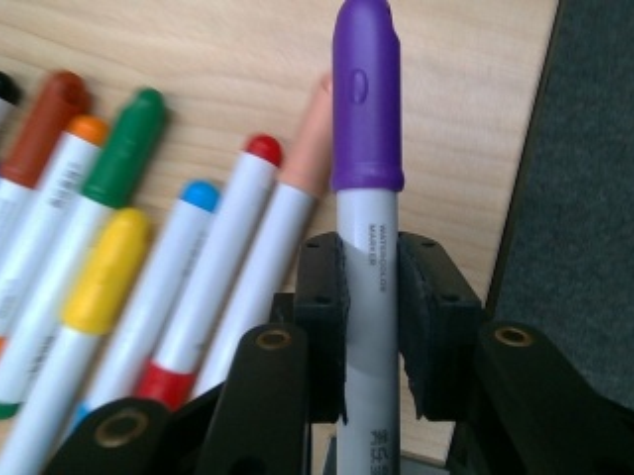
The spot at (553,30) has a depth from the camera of 16.3 cm.
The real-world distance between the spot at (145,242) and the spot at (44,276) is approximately 3.8 cm.
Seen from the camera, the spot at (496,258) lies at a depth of 15.7 cm.
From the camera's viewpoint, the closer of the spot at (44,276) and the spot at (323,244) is the spot at (323,244).
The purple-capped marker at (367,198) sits 9.3 cm from the camera.
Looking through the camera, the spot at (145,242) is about 16.4 cm away.
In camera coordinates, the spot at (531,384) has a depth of 5.8 cm.
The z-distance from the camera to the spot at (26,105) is 18.2 cm.
